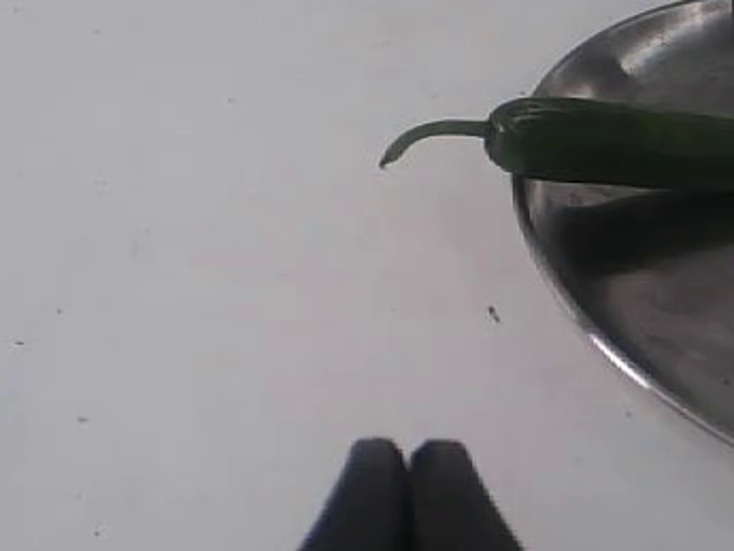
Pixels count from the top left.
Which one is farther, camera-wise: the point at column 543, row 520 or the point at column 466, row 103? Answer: the point at column 466, row 103
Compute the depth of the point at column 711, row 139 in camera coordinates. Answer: about 326 millimeters
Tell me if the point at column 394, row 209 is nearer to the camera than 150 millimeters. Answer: no
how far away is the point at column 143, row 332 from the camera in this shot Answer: about 299 millimeters
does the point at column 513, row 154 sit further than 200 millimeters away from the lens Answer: yes
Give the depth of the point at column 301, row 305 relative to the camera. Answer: about 307 millimeters
